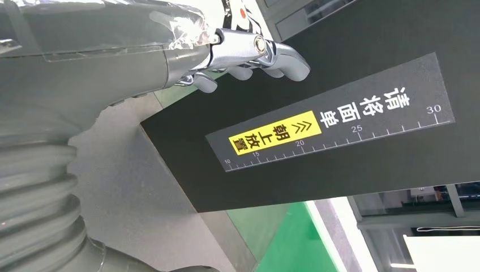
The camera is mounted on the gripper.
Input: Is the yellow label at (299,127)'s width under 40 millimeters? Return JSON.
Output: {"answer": true}
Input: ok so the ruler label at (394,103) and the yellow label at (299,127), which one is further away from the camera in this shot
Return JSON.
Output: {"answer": "yellow label"}
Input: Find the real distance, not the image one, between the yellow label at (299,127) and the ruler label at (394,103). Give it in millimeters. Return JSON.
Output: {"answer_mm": 64}
